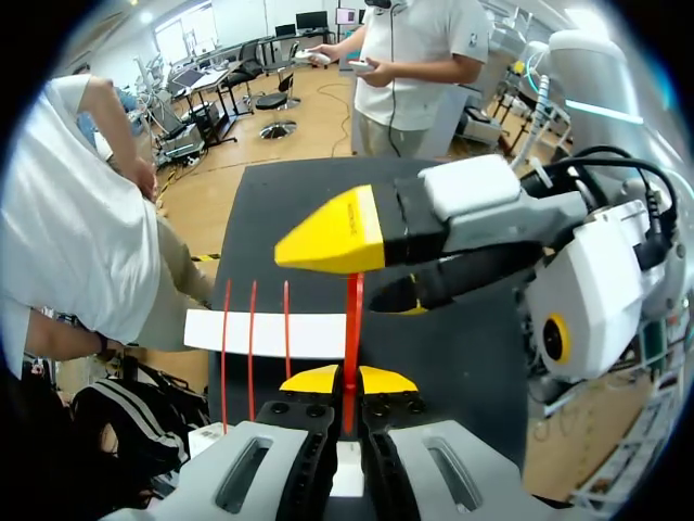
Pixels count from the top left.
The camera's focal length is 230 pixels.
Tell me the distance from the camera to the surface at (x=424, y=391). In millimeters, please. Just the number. 370
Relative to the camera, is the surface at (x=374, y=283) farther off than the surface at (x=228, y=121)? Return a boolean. False
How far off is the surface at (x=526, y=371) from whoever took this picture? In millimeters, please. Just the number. 374
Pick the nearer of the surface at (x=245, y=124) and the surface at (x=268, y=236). surface at (x=268, y=236)
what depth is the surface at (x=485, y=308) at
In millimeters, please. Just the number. 438
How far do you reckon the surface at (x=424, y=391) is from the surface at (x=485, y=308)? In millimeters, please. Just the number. 221
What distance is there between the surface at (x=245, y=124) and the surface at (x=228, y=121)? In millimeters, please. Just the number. 295
